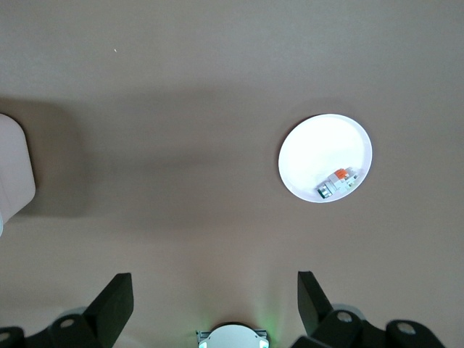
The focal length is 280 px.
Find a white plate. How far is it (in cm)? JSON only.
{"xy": [328, 143], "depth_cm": 55.5}
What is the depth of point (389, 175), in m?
0.58
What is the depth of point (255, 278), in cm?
68.4
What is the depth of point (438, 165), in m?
0.57
